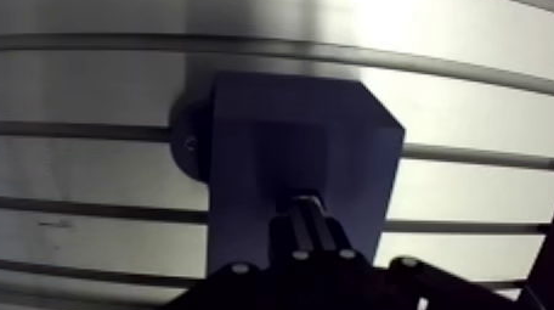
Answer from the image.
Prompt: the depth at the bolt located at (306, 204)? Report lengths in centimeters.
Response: Roughly 17.5 cm.

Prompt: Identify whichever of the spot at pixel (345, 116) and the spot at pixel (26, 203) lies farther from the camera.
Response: The spot at pixel (26, 203).

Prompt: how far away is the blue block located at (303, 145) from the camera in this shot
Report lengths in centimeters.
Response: Roughly 17.5 cm.

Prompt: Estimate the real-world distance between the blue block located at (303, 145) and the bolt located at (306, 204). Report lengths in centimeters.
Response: Roughly 2.2 cm.

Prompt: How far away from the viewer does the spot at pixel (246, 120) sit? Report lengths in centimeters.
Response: Roughly 16.9 cm.

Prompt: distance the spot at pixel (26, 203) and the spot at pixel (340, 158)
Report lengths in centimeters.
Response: Roughly 19.5 cm.

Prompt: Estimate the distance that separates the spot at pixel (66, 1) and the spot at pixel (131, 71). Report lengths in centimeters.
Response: Roughly 5.0 cm.

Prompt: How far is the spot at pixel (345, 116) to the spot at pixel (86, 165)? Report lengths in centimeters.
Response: Roughly 14.8 cm.

